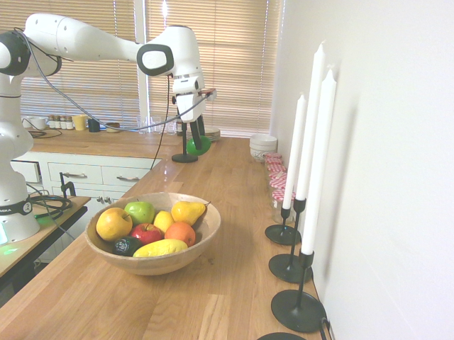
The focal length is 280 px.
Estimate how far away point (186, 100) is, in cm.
75.7
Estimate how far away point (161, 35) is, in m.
0.76
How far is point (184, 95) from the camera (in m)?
0.76
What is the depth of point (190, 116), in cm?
76.7
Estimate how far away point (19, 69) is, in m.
0.77
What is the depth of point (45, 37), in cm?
75.8
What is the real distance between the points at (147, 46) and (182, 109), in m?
0.20
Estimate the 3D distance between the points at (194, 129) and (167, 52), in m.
0.22
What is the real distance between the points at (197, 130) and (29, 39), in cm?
52.0
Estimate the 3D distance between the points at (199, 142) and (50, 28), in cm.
50.5
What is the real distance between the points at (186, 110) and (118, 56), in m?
0.32
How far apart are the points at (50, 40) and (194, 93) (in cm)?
41.6
